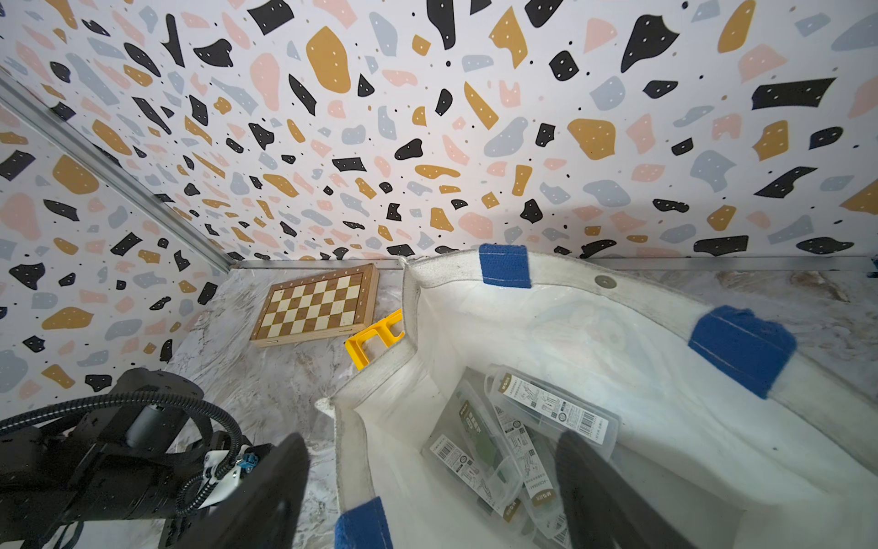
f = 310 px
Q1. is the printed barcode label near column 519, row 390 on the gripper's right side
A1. yes

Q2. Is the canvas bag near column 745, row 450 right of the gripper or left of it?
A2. right

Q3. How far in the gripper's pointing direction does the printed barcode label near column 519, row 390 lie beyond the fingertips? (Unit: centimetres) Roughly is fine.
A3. roughly 19 centimetres

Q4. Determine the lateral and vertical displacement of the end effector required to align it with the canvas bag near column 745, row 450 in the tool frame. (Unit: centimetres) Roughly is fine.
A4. 19 centimetres to the right, then 9 centimetres down

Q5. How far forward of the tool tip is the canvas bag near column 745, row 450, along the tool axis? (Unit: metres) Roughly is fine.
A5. roughly 0.06 metres

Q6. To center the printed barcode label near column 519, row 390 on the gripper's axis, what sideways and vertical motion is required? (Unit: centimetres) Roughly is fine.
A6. 10 centimetres to the right, then 18 centimetres down

